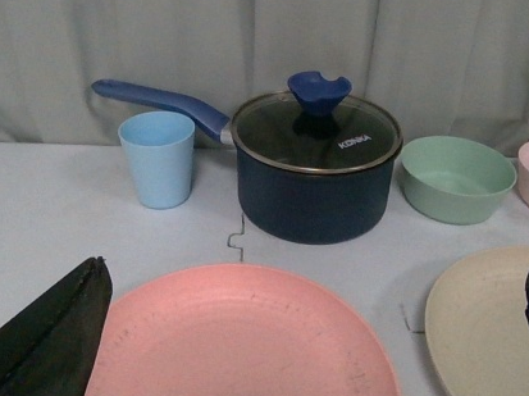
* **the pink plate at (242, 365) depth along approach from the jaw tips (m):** 0.174
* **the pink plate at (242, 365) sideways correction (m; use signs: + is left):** 0.022
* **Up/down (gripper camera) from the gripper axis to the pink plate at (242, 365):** down
